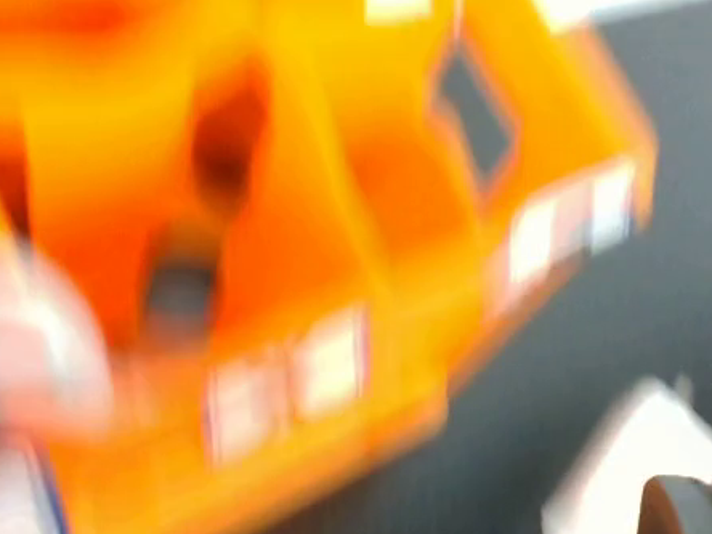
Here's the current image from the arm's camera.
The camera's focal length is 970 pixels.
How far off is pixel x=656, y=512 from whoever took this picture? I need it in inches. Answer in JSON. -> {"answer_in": 4}
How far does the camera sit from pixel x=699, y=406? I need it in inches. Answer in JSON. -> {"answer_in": 16}
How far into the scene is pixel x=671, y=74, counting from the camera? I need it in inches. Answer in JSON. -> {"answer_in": 21}
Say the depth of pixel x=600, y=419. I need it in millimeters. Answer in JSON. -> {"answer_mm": 390}
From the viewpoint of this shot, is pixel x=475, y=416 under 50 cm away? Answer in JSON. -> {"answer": true}
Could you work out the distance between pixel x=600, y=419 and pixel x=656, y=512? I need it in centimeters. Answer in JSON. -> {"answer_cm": 30}
